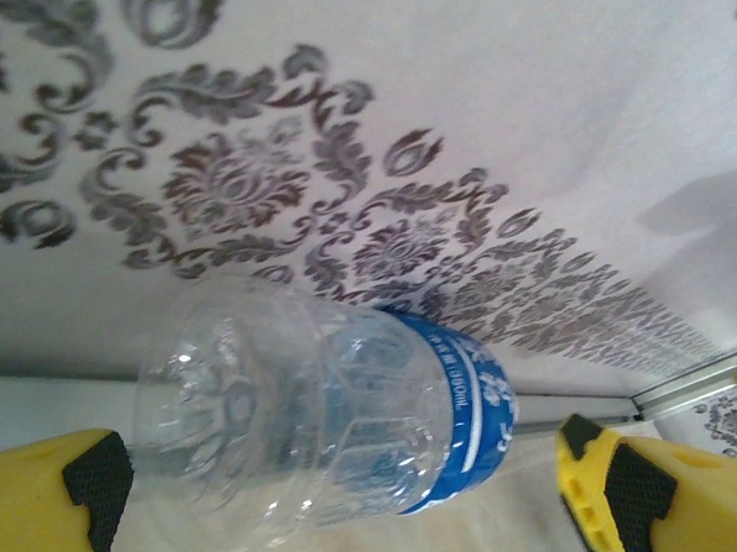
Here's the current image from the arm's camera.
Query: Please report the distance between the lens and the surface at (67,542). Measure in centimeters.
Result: 7.6 centimeters.
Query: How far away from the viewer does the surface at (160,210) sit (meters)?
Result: The depth is 0.105 meters.
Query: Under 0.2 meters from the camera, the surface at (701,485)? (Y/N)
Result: Y
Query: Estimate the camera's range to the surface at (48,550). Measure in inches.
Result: Roughly 2.8 inches.
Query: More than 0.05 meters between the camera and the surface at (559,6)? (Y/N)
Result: Y
